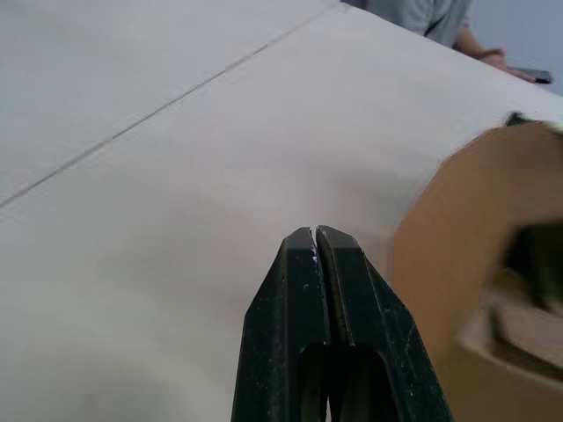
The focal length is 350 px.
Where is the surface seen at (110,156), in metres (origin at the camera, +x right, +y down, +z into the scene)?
(-0.095, -0.030, 0.191)

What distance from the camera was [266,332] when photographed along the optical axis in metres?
0.061

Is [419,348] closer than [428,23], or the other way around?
[419,348]

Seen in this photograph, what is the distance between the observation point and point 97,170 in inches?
7.14

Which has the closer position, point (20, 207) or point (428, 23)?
point (20, 207)

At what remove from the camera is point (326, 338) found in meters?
0.058

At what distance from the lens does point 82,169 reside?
0.180 meters

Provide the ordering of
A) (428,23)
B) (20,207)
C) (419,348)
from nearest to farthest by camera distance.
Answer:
(419,348)
(20,207)
(428,23)

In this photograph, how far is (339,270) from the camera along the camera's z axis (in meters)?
0.068

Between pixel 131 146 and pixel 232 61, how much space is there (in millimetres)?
147

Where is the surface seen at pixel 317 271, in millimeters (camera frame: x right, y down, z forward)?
(7, 12, 70)

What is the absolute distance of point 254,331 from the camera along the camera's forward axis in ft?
0.204

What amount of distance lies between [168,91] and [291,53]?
150 mm

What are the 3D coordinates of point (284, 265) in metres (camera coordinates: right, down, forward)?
(0.000, 0.011, 0.071)

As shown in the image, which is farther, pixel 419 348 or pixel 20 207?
pixel 20 207

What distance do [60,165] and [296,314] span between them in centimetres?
17.0

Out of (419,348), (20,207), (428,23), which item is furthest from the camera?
(428,23)

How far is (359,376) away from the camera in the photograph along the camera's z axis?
58 millimetres

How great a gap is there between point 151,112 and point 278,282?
19.3 cm

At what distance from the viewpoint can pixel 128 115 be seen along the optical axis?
0.713 feet

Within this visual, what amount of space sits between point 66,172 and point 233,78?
0.500 ft

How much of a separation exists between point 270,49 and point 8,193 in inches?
10.15

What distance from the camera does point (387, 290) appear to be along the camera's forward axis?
0.067m
